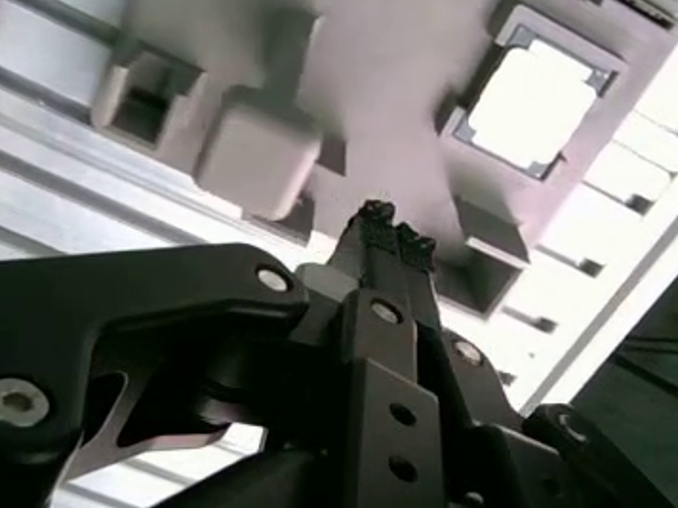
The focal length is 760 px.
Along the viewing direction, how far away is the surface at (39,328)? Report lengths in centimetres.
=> approximately 8.2 centimetres
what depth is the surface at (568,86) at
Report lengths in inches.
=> approximately 12.8 inches
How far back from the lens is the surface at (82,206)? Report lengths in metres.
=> approximately 0.376 metres
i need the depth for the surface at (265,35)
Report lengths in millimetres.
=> approximately 332 millimetres
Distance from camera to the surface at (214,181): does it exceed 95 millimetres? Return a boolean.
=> true
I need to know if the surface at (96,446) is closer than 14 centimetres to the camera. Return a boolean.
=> true
